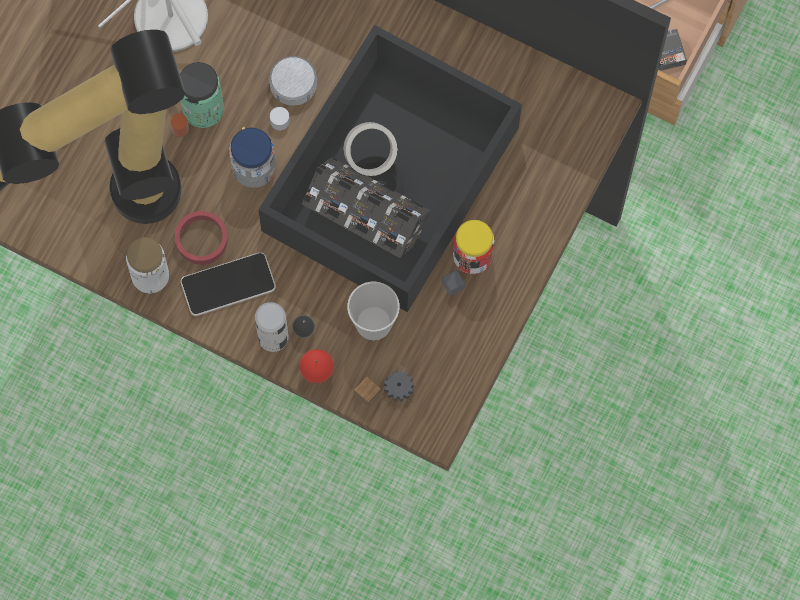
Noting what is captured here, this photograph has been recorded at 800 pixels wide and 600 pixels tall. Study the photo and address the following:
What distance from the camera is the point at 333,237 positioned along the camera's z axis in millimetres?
4986

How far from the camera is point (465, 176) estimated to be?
5020 millimetres

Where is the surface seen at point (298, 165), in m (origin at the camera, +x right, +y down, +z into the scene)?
(-0.178, -0.236, 4.927)

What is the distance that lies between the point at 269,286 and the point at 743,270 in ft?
3.98

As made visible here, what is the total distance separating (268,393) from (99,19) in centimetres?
92.8

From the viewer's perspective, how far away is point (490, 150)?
491.0 cm

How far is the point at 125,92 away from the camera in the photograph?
446.6 centimetres

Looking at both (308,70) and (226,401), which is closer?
(308,70)

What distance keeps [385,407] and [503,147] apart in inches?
20.24

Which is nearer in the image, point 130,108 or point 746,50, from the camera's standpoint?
point 130,108

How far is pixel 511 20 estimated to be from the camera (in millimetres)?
5032

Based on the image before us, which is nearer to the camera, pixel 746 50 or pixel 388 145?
pixel 388 145

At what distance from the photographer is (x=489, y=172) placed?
5.00 metres

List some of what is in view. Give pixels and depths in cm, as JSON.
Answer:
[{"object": "jar", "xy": [252, 157], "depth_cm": 491.2}]

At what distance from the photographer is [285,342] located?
193.26 inches

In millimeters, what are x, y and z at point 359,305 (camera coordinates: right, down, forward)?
(-71, 10, 4915)

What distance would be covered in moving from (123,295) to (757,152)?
1.52 m

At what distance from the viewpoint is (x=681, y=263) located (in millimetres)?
5732
